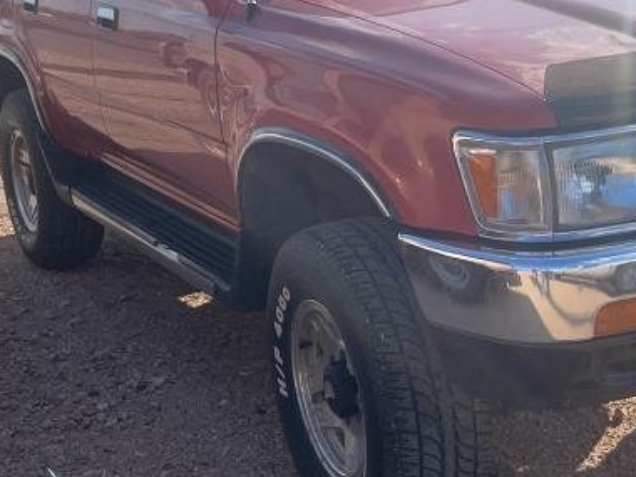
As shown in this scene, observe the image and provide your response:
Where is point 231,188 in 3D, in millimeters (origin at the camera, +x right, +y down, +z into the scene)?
(-245, -143, 3889)

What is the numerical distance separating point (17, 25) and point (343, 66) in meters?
2.56

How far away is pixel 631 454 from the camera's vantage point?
384 cm

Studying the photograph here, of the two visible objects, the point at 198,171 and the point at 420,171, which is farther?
the point at 198,171

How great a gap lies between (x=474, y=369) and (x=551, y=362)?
215 mm

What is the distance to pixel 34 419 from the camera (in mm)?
4406

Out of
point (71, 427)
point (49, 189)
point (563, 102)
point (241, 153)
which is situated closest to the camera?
point (563, 102)

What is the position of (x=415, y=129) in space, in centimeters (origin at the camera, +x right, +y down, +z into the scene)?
(21, -23, 292)

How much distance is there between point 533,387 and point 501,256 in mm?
303

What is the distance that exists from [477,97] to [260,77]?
2.93ft

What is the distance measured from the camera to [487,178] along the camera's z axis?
2788mm

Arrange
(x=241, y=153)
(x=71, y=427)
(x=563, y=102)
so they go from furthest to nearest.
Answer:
1. (x=71, y=427)
2. (x=241, y=153)
3. (x=563, y=102)

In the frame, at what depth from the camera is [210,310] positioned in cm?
535

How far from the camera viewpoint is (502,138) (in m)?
2.74

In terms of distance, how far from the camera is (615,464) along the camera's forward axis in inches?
149

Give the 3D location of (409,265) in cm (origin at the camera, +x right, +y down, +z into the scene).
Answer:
(20, 6, 298)

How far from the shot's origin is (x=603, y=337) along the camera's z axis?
2.76m

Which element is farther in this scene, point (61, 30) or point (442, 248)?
point (61, 30)

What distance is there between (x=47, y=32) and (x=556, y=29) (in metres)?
2.52

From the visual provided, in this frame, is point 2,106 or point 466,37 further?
point 2,106

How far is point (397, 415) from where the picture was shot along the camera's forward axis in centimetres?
304

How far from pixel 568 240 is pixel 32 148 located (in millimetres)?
3267

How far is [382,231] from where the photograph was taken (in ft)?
10.5
